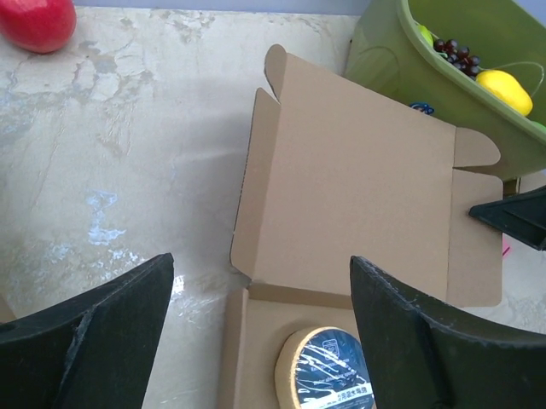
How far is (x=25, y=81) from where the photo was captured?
340 millimetres

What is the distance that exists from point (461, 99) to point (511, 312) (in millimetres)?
366

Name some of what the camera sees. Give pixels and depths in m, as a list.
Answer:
- tape (328, 371): 0.328 m
- box (358, 170): 0.372 m

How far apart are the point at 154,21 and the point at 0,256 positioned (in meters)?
0.33

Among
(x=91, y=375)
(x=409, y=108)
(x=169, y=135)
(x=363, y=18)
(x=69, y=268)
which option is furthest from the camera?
(x=363, y=18)

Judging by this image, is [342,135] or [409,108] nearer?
[342,135]

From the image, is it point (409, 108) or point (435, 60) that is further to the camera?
point (409, 108)

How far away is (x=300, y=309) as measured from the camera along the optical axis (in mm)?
384

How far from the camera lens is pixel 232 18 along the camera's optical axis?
493 mm

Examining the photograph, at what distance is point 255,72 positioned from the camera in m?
0.48

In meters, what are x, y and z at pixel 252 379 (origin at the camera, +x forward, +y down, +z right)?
(0.337, 0.176, -0.026)

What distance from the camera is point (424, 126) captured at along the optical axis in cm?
42.4

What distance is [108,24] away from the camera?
15.87 inches

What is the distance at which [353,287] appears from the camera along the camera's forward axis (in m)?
0.14

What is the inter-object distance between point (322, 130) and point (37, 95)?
0.30 metres

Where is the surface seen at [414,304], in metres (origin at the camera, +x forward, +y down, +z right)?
(0.089, 0.026, 0.037)

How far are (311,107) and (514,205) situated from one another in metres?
0.26

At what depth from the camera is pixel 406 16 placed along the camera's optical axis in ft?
1.23
